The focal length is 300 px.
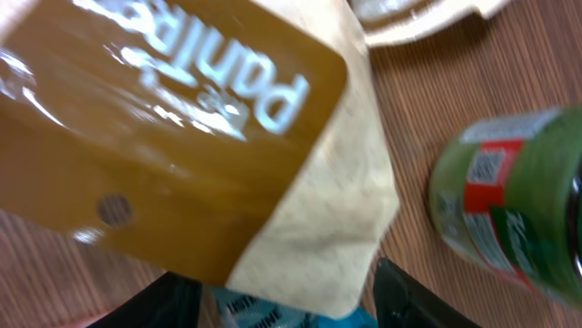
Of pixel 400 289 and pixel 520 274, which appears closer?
pixel 400 289

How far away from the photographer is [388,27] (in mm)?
111

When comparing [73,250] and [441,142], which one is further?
[441,142]

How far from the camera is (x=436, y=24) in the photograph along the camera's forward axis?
0.349 feet

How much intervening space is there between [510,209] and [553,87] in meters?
0.103

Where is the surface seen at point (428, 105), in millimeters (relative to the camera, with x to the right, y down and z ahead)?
(65, -27, 136)

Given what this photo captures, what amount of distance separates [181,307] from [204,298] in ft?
0.143

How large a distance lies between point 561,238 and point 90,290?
0.504 ft

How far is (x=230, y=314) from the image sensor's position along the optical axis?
0.371ft

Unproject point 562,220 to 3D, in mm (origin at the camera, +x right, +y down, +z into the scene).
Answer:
(71, 15, 75)

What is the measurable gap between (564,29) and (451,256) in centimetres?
12.9

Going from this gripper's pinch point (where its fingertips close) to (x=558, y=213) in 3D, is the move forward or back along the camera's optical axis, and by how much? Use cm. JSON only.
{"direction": "back", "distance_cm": 1.9}

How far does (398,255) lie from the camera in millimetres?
134

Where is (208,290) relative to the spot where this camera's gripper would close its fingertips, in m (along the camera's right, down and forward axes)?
(-0.031, 0.015, 0.022)

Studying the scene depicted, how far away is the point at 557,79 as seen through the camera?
14.8 cm

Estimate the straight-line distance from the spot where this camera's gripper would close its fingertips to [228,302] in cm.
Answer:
3.3

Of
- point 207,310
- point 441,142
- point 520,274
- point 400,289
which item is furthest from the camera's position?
point 441,142

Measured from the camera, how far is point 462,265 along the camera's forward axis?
0.459 feet

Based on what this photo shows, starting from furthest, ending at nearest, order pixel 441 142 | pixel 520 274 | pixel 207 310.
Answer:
pixel 441 142 > pixel 207 310 > pixel 520 274

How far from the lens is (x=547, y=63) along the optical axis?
14.7 centimetres

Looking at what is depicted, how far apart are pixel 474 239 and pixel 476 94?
73 millimetres

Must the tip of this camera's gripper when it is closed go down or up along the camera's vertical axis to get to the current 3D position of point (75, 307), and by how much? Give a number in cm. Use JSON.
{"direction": "down", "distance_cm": 2.0}

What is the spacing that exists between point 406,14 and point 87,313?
0.544 ft

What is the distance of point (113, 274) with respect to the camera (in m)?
0.113

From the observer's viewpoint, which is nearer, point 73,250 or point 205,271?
point 205,271

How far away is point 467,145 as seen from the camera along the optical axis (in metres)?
0.115

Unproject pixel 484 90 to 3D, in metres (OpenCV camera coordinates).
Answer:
(0.095, -0.035, 0.141)
